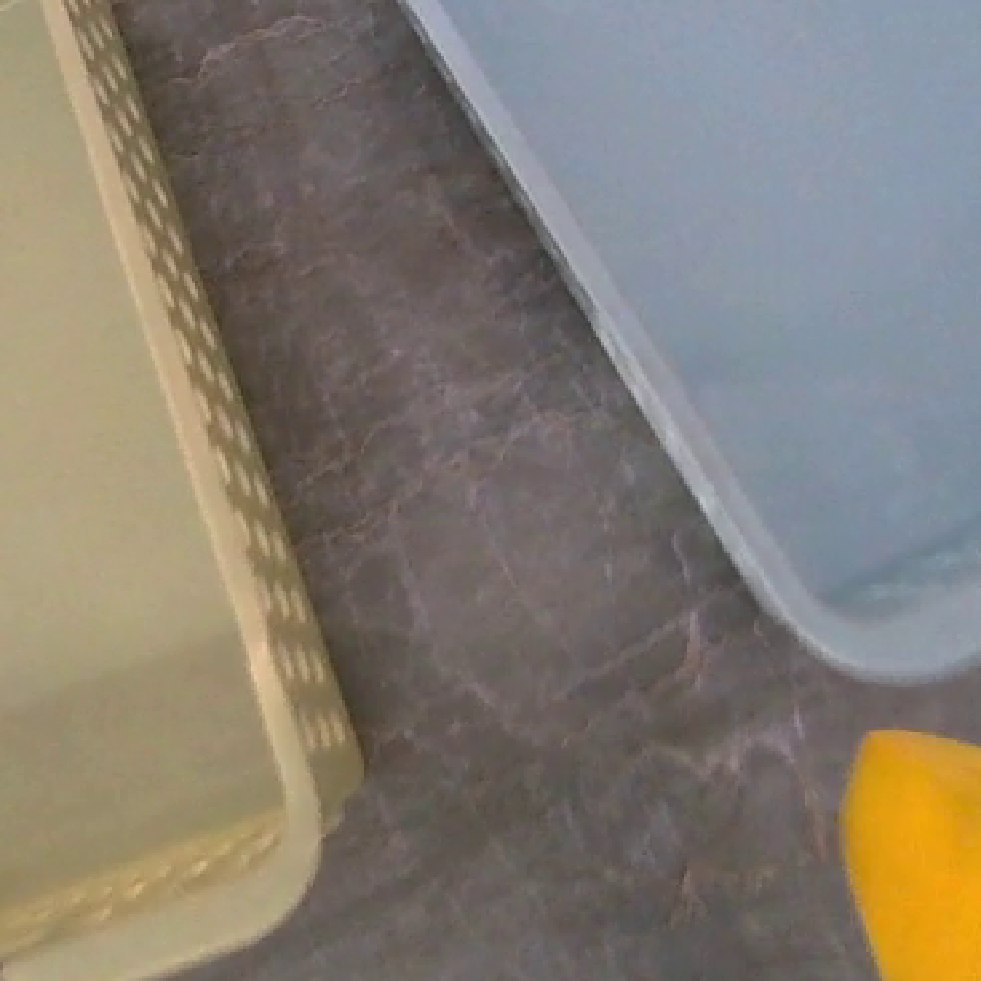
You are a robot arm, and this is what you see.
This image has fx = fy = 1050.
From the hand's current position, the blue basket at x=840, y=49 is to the right.
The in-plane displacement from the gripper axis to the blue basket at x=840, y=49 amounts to 120 mm right and 32 mm up.
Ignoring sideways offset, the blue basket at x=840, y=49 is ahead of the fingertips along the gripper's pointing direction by 222 mm.
